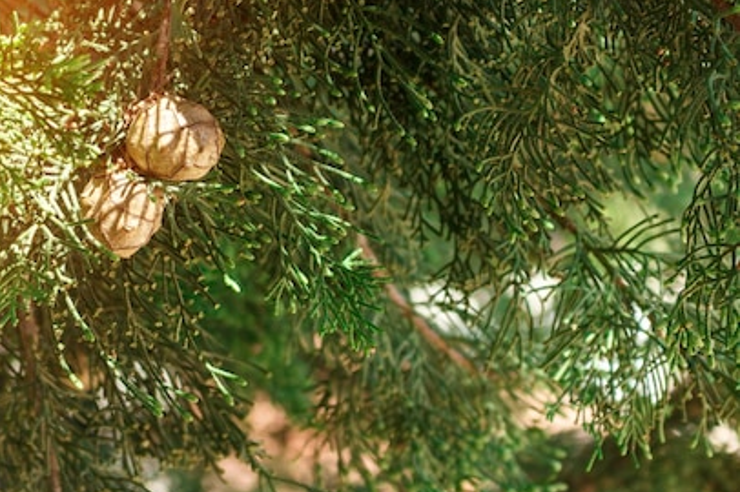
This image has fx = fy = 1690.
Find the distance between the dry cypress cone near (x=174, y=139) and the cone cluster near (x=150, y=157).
0.9 centimeters
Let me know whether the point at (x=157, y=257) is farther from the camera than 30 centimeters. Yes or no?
yes
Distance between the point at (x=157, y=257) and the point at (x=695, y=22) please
17.8 centimeters
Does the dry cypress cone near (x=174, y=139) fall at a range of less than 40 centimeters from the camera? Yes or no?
no
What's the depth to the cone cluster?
48.3 centimeters
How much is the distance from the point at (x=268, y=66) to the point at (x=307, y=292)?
7.3 centimeters
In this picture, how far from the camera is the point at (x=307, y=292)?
49.9 centimeters
